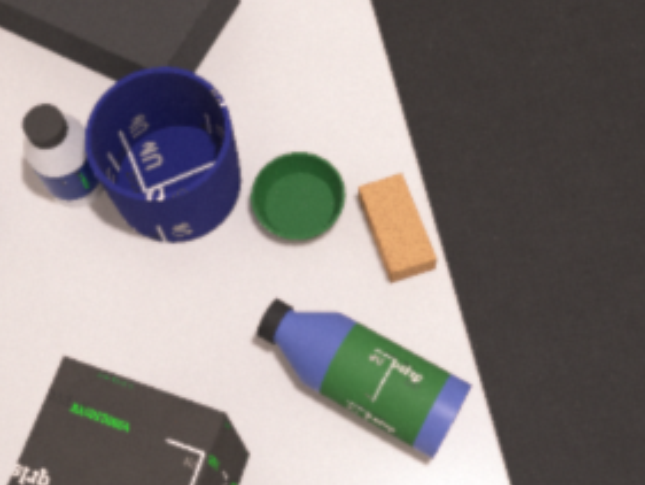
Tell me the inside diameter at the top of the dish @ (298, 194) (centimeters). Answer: around 6.5 cm
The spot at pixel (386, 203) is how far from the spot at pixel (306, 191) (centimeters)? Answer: around 6.6 cm
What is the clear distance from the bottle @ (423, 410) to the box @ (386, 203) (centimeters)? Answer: around 4.5 cm
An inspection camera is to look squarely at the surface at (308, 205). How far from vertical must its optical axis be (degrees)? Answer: around 0 degrees
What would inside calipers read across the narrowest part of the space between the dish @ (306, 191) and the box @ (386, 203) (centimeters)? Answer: around 0.9 cm
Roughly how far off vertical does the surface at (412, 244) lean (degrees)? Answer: around 90 degrees
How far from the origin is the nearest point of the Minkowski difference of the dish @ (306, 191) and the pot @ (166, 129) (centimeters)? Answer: around 1.1 cm
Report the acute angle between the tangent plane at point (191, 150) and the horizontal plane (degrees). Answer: around 0 degrees
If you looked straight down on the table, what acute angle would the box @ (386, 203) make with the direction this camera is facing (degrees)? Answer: around 13 degrees
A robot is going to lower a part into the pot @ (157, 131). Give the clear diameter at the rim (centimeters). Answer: around 9.6 cm
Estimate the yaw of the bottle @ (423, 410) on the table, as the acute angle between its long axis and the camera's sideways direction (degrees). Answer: around 30 degrees
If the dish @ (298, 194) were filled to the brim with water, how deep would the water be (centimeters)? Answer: around 1.8 cm
